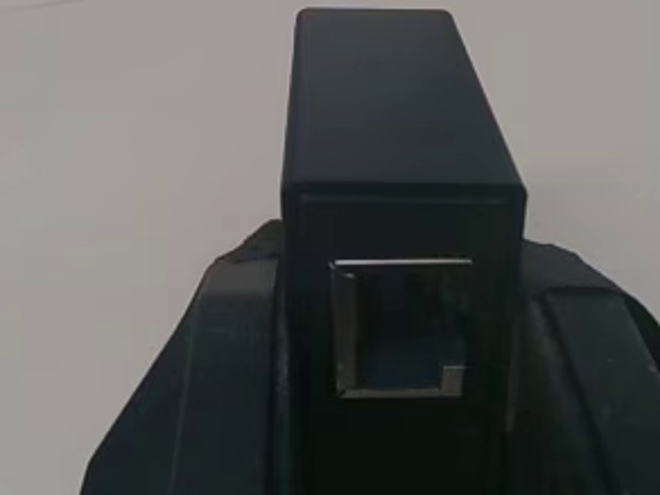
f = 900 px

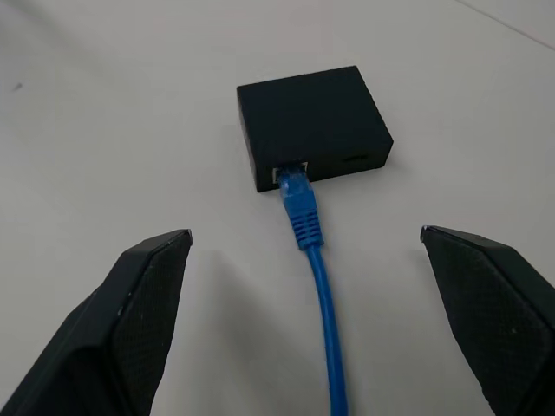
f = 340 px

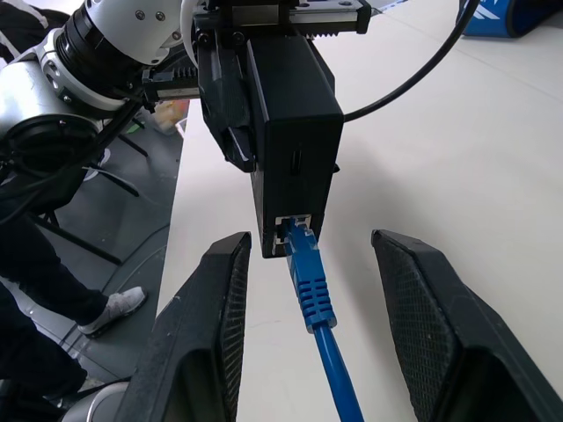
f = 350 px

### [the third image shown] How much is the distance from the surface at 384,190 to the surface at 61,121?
0.242 meters

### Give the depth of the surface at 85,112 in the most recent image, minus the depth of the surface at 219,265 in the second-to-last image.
0.116 meters

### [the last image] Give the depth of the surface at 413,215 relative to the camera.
0.258 meters

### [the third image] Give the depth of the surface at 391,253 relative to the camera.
0.087 meters

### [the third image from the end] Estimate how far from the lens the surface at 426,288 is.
0.074 meters

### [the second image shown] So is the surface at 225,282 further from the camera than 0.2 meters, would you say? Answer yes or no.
no

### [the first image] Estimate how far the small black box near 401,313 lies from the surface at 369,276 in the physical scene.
0.004 meters

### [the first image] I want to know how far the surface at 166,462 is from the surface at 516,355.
0.031 meters

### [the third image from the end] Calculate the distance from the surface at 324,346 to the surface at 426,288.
0.010 meters

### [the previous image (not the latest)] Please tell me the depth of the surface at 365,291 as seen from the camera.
0.111 meters

